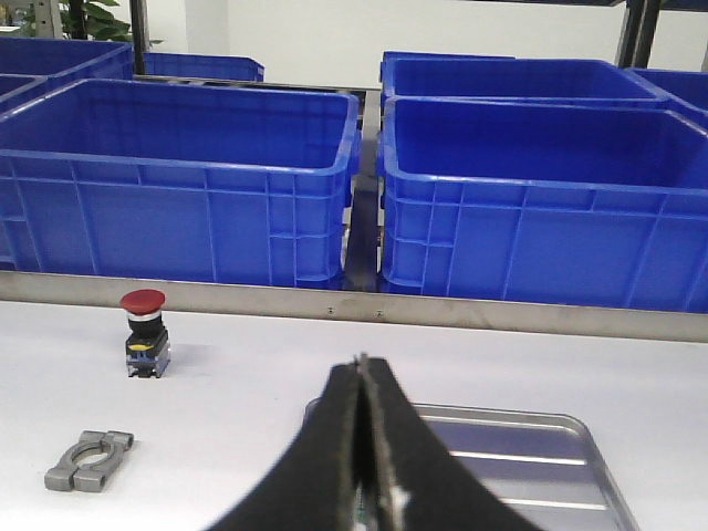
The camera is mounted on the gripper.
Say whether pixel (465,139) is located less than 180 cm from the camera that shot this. yes
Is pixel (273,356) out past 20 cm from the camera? yes
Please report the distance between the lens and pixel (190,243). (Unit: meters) 0.606 m
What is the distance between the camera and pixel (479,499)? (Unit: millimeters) 67 mm
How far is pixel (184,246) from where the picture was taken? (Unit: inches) 24.0 in
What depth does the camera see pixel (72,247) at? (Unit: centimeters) 61.9 cm
